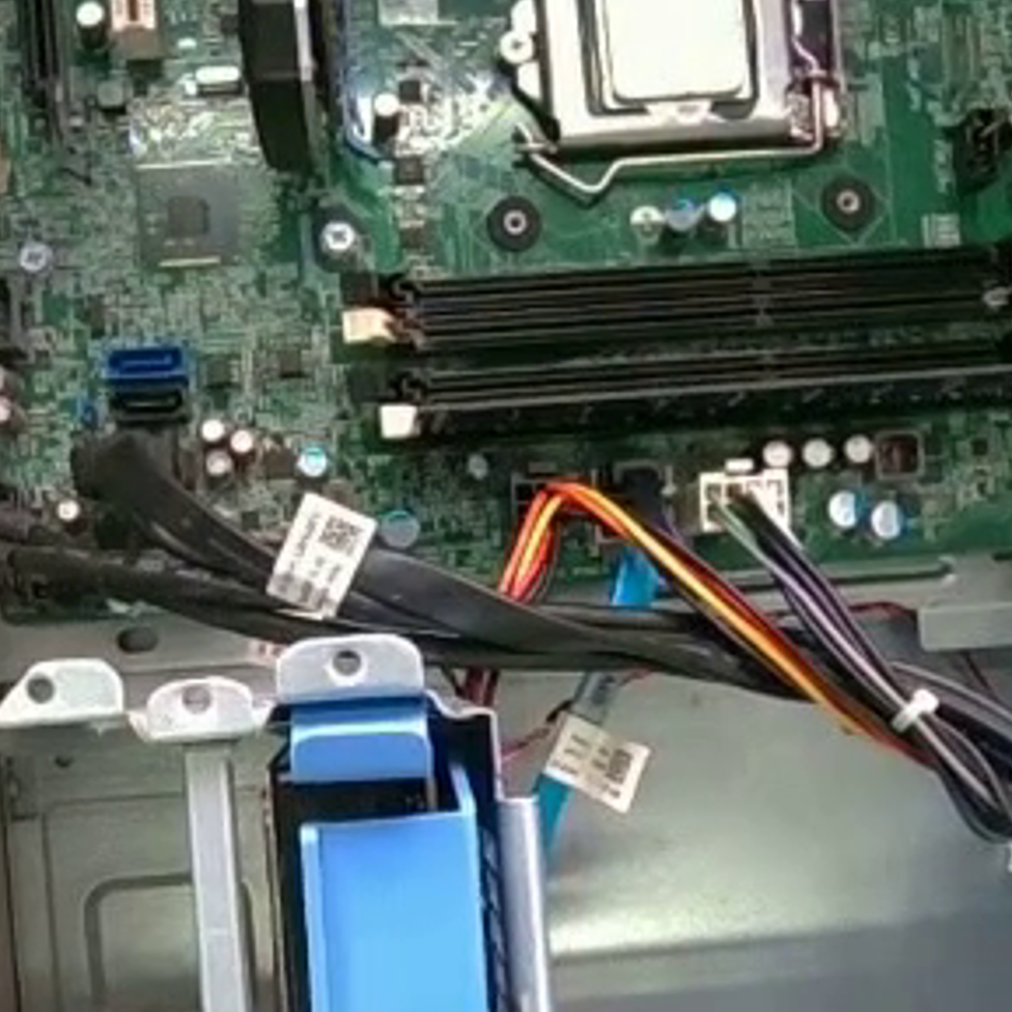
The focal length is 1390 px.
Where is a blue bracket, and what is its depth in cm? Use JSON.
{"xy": [393, 884], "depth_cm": 16.4}
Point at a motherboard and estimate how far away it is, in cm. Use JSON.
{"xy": [425, 169], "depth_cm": 30.2}
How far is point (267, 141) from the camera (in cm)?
26.5
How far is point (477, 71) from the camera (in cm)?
30.2
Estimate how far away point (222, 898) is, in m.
0.165
